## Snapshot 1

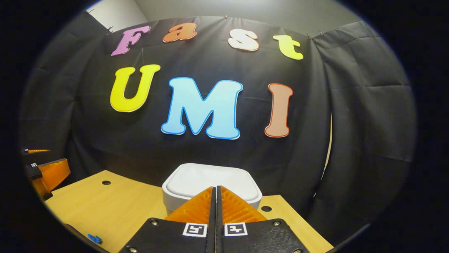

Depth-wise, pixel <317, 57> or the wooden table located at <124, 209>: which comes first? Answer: wooden table located at <124, 209>
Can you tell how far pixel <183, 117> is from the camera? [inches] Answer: 21.6
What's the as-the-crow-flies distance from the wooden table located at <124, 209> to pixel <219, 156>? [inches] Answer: 19.5
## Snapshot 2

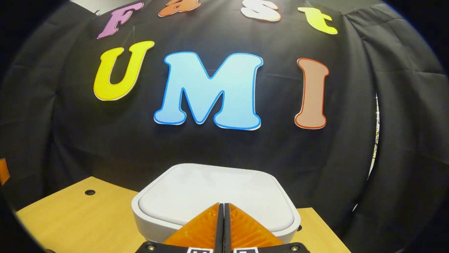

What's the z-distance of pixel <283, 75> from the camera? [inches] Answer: 19.0
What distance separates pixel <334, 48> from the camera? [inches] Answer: 19.0
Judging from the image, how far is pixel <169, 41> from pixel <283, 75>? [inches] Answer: 17.8
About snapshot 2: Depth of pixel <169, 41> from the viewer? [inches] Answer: 19.7
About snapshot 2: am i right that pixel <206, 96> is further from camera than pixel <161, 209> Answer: yes
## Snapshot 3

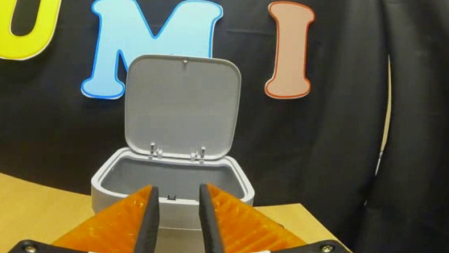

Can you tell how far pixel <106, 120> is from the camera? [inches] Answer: 23.7
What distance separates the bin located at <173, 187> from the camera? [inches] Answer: 17.7
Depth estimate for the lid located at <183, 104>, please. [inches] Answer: 16.4
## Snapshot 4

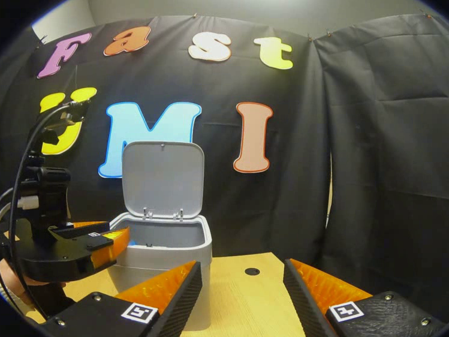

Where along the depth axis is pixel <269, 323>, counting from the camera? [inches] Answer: 11.5
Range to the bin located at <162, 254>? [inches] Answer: 8.8
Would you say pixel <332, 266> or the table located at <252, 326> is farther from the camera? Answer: pixel <332, 266>
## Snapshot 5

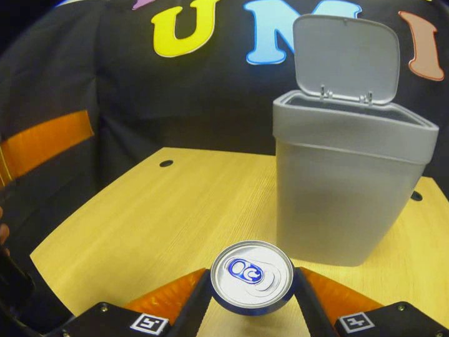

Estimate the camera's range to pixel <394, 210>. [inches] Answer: 6.8
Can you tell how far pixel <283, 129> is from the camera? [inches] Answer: 8.1
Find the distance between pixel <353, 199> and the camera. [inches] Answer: 7.7
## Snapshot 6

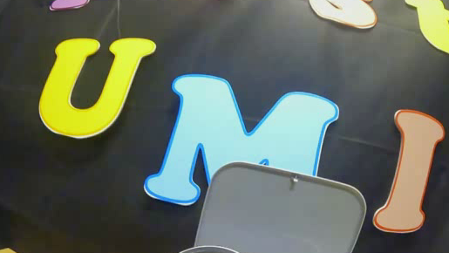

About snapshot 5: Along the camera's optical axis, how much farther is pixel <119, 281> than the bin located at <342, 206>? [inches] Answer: 2.8
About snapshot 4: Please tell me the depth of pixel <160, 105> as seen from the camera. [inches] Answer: 24.0
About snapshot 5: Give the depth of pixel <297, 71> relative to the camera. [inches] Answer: 12.4
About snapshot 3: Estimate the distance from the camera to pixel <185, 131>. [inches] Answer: 17.1
